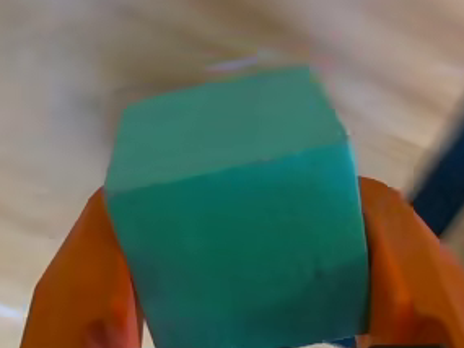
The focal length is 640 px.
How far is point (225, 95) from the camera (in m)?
0.132
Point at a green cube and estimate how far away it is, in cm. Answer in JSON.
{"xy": [232, 192], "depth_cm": 10.7}
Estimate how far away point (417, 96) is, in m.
0.167
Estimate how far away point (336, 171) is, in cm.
10.7
